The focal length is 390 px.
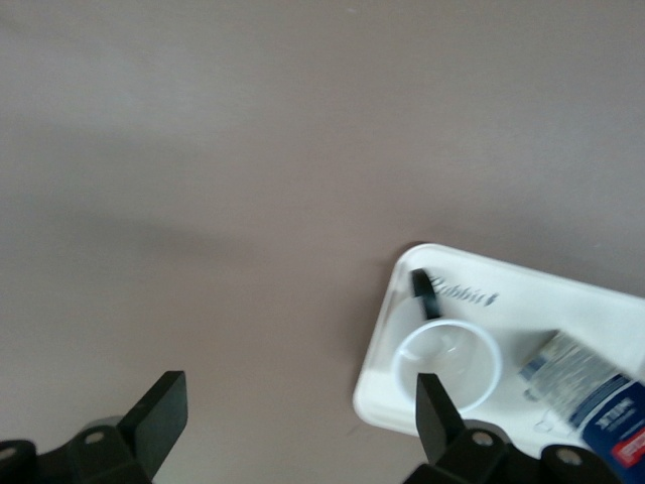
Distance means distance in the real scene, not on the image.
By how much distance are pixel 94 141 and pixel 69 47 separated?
0.289ft

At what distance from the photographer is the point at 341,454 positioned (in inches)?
18.47

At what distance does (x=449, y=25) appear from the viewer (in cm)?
35.7

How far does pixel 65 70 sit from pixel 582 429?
1.897 feet

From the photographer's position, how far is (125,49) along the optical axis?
1.218ft

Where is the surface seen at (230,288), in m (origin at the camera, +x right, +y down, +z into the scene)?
(-0.104, 0.046, 0.424)

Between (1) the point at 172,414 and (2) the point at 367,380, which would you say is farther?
(2) the point at 367,380

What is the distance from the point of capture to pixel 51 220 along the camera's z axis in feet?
1.354

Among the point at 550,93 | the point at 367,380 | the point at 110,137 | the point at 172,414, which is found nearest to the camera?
the point at 172,414

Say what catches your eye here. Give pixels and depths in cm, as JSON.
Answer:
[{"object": "cup", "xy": [445, 365], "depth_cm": 42.5}, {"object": "tray", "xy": [524, 293], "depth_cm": 41.2}]

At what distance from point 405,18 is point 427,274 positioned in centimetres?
24.4

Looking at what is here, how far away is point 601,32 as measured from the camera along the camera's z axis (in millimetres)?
354

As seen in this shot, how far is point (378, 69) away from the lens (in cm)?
36.8

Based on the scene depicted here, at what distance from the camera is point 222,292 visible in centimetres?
42.6

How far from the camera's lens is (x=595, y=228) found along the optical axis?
15.59 inches

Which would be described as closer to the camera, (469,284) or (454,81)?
(454,81)

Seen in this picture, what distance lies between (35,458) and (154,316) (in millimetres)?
352

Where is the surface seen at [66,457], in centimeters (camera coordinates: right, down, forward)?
(-6.7, 5.4, 10.0)
